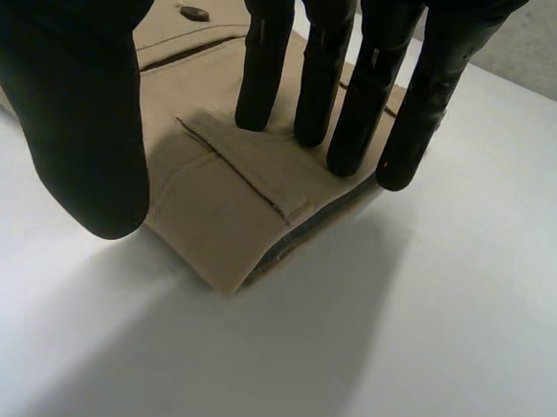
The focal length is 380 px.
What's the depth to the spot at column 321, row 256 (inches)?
6.1 inches.
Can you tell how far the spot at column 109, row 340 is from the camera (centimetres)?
10.8 centimetres.
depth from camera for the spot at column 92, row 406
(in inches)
3.8 inches.
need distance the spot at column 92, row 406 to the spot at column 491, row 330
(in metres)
0.148 metres.
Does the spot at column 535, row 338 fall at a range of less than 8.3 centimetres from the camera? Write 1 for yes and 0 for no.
0
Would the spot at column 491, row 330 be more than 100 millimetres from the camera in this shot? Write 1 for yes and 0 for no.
1
